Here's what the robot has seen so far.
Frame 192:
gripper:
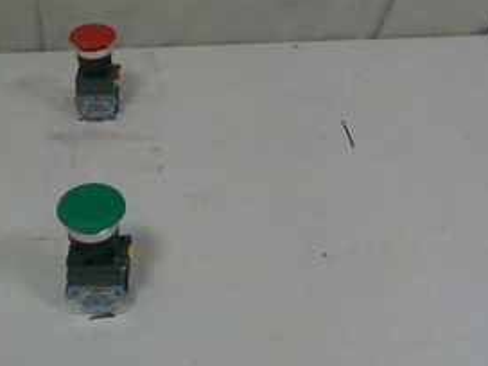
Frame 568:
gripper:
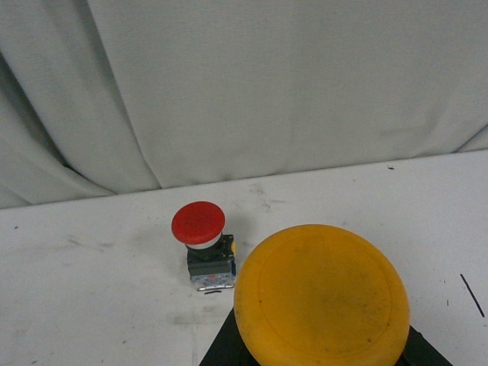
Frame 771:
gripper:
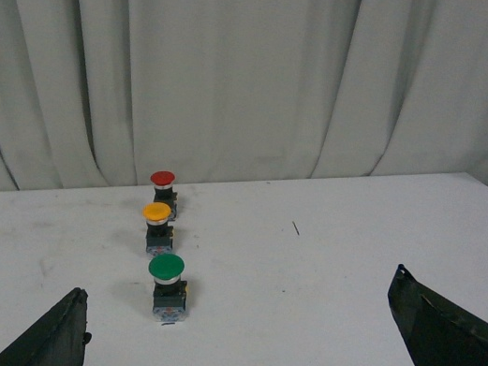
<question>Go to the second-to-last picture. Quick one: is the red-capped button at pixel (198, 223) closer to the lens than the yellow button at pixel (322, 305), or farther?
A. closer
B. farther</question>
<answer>B. farther</answer>
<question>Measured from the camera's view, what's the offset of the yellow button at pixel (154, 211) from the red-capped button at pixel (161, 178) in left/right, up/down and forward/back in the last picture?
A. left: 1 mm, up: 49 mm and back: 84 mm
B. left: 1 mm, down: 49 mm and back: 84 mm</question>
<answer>B. left: 1 mm, down: 49 mm and back: 84 mm</answer>
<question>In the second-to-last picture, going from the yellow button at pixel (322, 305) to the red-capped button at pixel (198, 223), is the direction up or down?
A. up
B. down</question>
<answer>A. up</answer>
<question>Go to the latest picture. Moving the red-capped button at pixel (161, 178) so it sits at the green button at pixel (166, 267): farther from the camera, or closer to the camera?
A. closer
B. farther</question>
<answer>A. closer</answer>
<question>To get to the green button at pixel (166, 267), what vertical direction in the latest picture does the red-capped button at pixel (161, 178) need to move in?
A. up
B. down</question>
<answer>B. down</answer>
